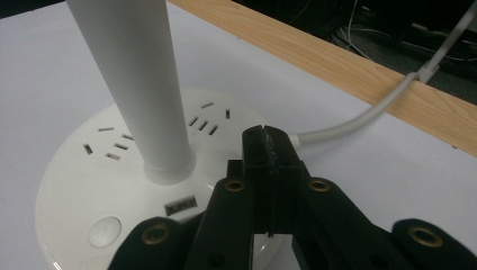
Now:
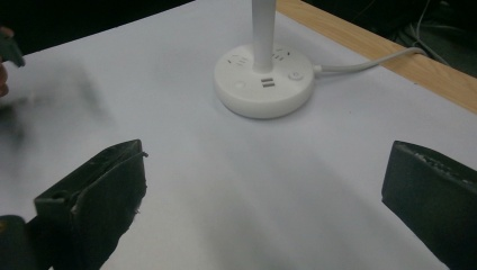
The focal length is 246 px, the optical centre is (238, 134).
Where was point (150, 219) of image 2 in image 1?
out of view
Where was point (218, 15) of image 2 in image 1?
hidden
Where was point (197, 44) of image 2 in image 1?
[49, 88]
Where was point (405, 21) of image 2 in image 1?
[336, 25]
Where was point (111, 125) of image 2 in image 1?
out of view
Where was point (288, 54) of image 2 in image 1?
[227, 115]
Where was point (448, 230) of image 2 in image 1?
on the gripper
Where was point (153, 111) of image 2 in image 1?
out of view
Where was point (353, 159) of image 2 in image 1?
out of view
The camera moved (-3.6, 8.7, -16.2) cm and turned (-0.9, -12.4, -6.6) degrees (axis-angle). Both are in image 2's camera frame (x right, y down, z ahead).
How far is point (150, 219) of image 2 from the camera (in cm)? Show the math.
In image 1: out of view, so can't triangulate
Depth ~ 20.7 cm
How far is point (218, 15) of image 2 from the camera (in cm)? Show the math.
In image 1: hidden, so can't triangulate
Depth ~ 44.1 cm
